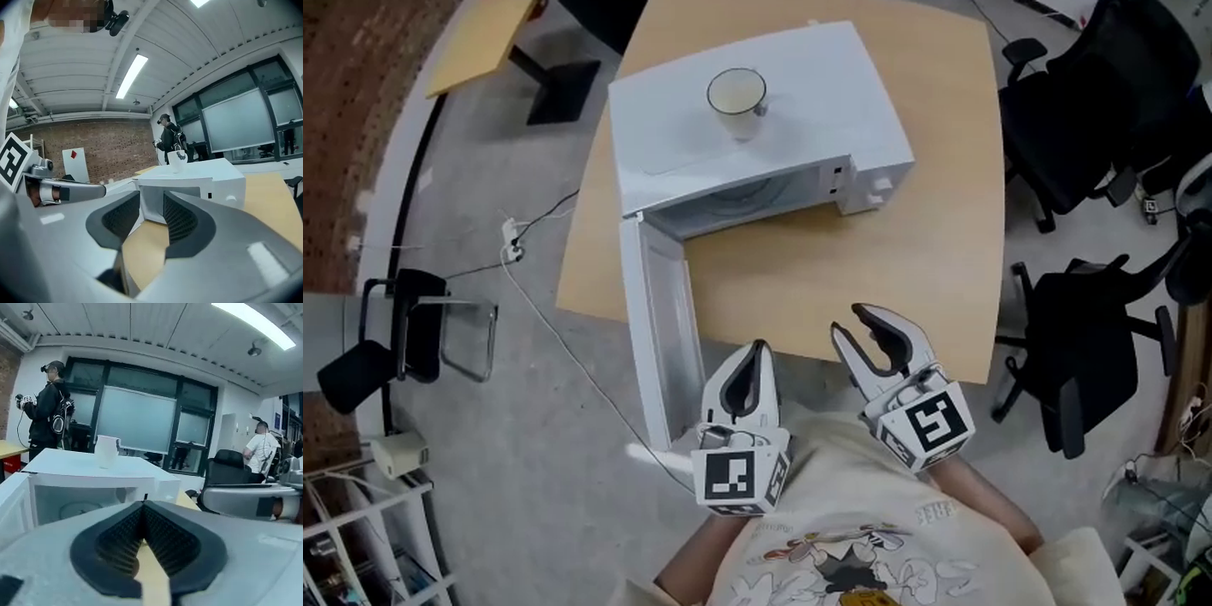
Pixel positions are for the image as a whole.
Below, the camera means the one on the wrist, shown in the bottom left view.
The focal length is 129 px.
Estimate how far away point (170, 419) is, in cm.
262.9
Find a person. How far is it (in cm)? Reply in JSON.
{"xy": [51, 406], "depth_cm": 108.7}
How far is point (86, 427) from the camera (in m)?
2.464
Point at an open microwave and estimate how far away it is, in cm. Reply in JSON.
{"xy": [89, 493], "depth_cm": 52.8}
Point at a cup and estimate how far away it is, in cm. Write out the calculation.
Pixel: (107, 451)
Edges: (94, 451), (118, 451)
Apparent size = 118 − 94 = 24 px
True size ≈ 7.2 cm
Distance from the camera = focal length × true size / apparent size = 129 × 7.2 / 24 = 38.7 cm
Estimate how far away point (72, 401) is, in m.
1.277
